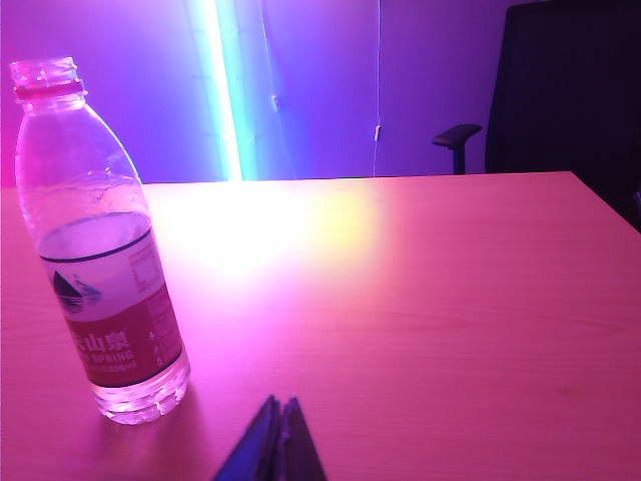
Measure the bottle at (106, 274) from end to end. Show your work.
Real size ≈ 22.6 cm
Edges: (35, 60), (154, 417)
Size in pixels = √((154 - 35)² + (417 - 60)²) = 376 px
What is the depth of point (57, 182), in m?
0.237
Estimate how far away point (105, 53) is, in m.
1.782
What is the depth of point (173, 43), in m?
1.754
